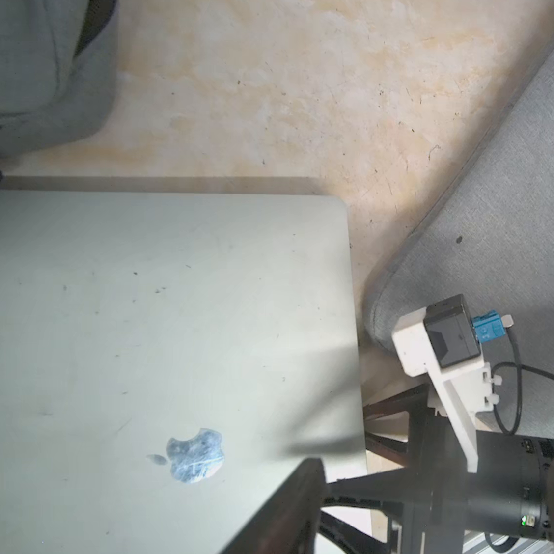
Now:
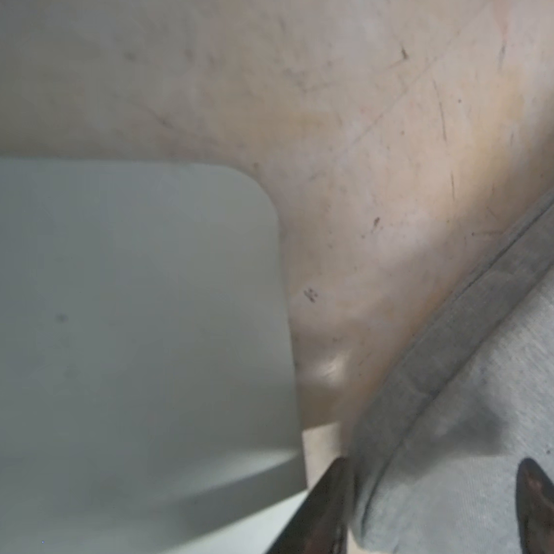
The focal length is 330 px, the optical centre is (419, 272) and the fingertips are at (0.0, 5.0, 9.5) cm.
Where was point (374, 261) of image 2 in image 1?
[371, 235]
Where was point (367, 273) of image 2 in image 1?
[369, 239]
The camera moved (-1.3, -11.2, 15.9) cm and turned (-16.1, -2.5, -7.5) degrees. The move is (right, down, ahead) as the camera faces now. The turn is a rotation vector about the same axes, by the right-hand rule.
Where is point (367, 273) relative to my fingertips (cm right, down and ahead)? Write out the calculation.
Match in image 1: (369, 239)
Lens distortion: small, but non-square pixels can throw off triangulation
Depth ≈ 8.7 cm
Right of the camera = (x - centre x) × depth / focal length = (367 - 419) × 8.7 / 330 = -1.4 cm
Down from the camera = (y - centre y) × depth / focal length = (273 - 272) × 8.7 / 330 = 0.0 cm
Offset = (right, down, depth) - fingertips = (-1.4, 0.0, 8.7) - (0.0, 5.0, 9.5) = (-1.4, -5.0, -0.8) cm
Is that point where the fingertips would close? no
